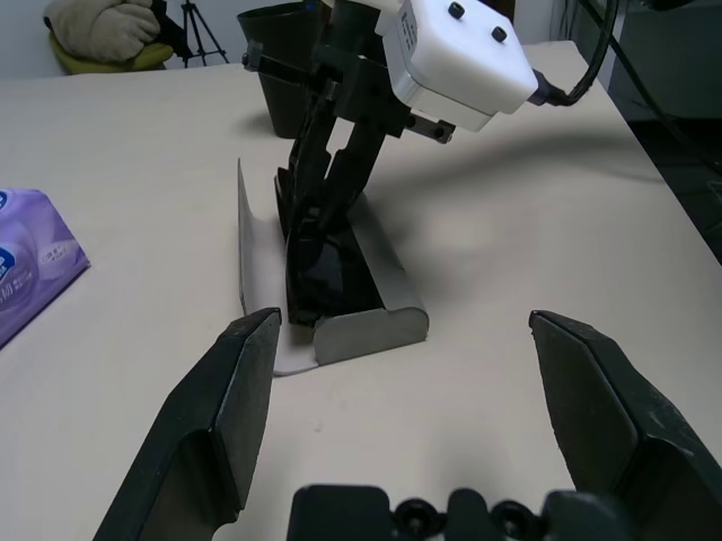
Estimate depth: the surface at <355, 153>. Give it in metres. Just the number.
0.216
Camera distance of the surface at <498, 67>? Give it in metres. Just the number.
0.146
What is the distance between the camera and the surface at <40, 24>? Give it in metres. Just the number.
1.509
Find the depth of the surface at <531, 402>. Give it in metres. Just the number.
0.185
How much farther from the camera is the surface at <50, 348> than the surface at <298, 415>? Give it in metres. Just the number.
0.052
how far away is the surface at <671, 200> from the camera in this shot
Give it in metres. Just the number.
0.290
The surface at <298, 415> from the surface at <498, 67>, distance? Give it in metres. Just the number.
0.158
